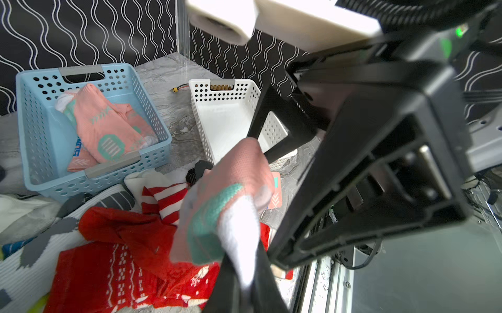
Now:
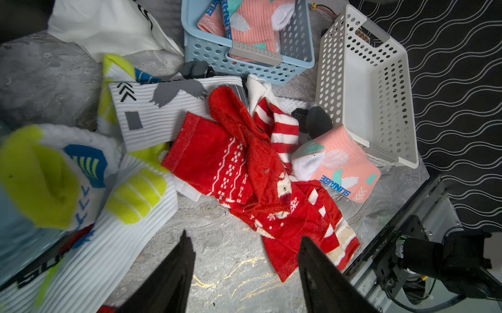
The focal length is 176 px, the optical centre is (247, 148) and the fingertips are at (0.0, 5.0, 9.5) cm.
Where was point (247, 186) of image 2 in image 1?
[145, 275]
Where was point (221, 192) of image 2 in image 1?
[121, 299]
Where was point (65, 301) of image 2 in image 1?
out of view
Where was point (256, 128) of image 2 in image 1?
[143, 216]
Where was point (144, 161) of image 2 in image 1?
out of view
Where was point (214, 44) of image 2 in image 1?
[72, 181]
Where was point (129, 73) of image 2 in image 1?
out of view
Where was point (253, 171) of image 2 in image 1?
[139, 261]
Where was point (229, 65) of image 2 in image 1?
[104, 181]
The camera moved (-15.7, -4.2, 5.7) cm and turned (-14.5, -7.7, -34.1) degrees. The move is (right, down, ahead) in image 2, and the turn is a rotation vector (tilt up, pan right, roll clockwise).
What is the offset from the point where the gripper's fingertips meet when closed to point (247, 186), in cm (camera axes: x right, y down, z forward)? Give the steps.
Match in image 1: (145, 275)
Lens distortion: small
With the camera's turn undone = (145, 275) rotated by (14.5, 7.7, 34.1) degrees = (148, 155)
Disparity in x = 148 - 247 = -99 px
Pixels from centre = 148 - 247 = -99 px
Depth = (focal length · move right - pixels from centre · move ahead) / disparity = (176 · (-15.7) - (-99) · 5.7) / (-99) = (-2763.2 - (-564.3)) / (-99) = -2198.9 / (-99) = 22.2 cm
Right of the camera ≈ 0.0 cm
Down from the camera ≈ 4.5 cm
From the fingertips = (right, down, depth) - fingertips = (0.0, 4.5, 22.2) - (0.0, 5.0, 9.5) = (0.0, -0.5, 12.7) cm
Would the fingertips close on that exact spot? no
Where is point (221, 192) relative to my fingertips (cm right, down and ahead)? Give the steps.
Match in image 1: (121, 299)
Lens distortion: small
With the camera's turn undone = (121, 299) rotated by (14.5, 7.7, 34.1) degrees = (126, 160)
Disparity in x = 126 - 221 = -95 px
Pixels from centre = 126 - 247 = -121 px
Depth = (focal length · move right - pixels from centre · move ahead) / disparity = (176 · (-15.7) - (-121) · 5.7) / (-95) = (-2763.2 - (-689.7)) / (-95) = -2073.5 / (-95) = 21.8 cm
Right of the camera ≈ -3.2 cm
Down from the camera ≈ 5.1 cm
From the fingertips = (right, down, depth) - fingertips = (-3.2, 5.1, 21.8) - (0.0, 5.0, 9.5) = (-3.2, 0.1, 12.3) cm
Would the fingertips close on that exact spot? no
